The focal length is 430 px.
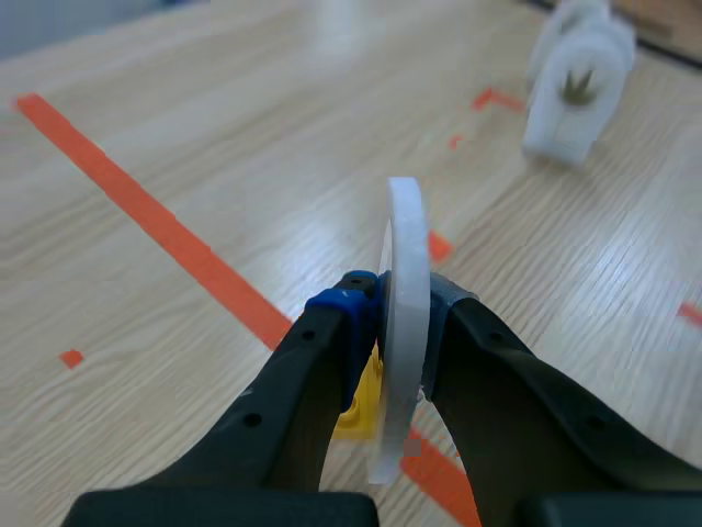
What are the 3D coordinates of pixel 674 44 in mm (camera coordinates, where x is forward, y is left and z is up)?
(507, -378, 270)

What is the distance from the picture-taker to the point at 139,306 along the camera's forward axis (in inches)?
9.39

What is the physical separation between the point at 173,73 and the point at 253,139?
119mm

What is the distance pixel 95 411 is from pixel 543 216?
30.1cm

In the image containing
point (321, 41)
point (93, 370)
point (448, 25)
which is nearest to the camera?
point (93, 370)

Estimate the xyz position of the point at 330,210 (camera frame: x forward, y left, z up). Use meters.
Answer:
(0.295, 0.017, 0.042)

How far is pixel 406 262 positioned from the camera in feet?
0.390

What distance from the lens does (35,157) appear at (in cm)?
30.0

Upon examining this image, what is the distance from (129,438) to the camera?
0.198 m

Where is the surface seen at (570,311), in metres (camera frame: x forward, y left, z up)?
(0.264, -0.133, -0.024)

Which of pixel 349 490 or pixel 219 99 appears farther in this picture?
pixel 219 99

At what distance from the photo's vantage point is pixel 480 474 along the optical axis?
0.111 m

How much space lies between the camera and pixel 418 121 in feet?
1.200

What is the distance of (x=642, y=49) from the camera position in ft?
1.599

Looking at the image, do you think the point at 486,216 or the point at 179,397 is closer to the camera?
the point at 179,397

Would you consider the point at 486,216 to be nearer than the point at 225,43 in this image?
Yes

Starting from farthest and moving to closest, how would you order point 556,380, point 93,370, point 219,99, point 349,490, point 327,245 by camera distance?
point 219,99
point 327,245
point 93,370
point 349,490
point 556,380

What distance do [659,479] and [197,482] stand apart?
0.072 metres

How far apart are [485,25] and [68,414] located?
530 millimetres

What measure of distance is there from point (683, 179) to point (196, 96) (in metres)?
0.411

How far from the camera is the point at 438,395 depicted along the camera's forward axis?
5.25 inches

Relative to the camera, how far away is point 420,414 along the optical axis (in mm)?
218

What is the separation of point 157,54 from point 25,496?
36.4 centimetres
